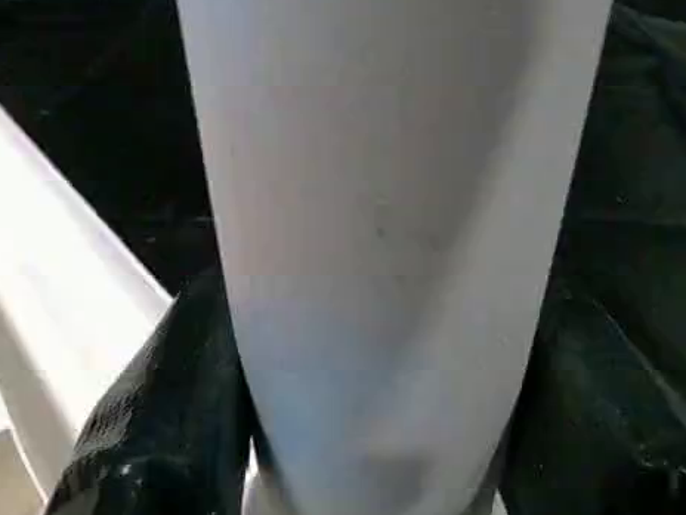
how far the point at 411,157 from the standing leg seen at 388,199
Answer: 4 millimetres
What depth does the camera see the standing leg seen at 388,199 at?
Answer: 53 millimetres
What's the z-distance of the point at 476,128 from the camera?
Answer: 51 millimetres
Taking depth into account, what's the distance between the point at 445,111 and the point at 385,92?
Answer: 6 millimetres
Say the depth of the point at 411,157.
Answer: 51 millimetres
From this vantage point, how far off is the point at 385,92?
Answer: 49 millimetres
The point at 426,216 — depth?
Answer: 54 millimetres
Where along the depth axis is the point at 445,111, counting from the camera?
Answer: 50 millimetres
